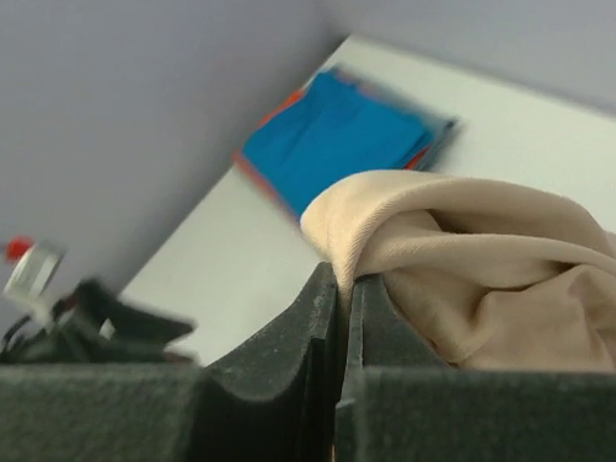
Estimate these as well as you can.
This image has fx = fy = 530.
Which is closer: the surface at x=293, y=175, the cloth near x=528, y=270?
The cloth near x=528, y=270.

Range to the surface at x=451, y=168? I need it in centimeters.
72.0 centimeters.

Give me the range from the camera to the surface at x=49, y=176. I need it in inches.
32.1 inches.

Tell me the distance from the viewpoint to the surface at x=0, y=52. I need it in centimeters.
70.4 centimeters.

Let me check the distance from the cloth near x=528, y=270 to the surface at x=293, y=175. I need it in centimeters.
62.1 centimeters.

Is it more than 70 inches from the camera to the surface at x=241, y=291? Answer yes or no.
No.

